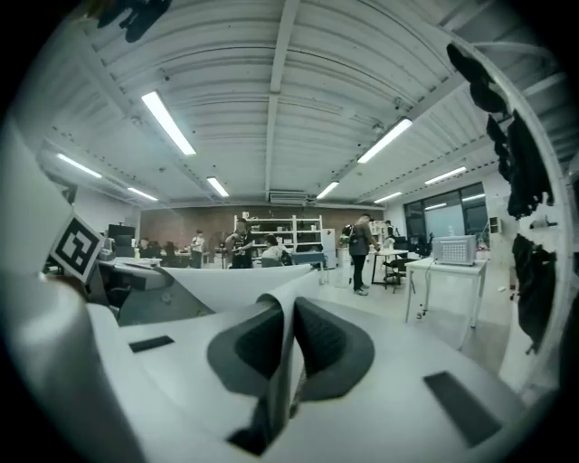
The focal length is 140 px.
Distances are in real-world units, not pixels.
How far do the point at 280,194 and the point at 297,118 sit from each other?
289.7 cm

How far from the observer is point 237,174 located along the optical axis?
10.697 ft

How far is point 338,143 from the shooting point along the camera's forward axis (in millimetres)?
2250

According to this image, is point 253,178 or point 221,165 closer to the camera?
point 221,165

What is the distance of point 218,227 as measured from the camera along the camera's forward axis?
4437mm

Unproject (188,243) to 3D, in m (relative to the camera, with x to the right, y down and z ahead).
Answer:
(-3.822, 0.485, 4.123)

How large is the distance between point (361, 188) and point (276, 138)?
3560 millimetres

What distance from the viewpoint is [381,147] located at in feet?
5.90

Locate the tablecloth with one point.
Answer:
[227,285]

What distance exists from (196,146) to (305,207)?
3.72m

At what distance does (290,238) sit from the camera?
4686 mm

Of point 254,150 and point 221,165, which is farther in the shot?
point 221,165

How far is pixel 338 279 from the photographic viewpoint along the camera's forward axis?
3.48 m

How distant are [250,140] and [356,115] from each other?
1.81m

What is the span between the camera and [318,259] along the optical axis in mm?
3171

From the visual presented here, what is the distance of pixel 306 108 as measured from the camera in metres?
1.50

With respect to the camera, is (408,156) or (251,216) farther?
(251,216)

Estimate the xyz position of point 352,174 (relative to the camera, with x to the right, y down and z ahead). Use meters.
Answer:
(1.540, -1.527, 3.394)
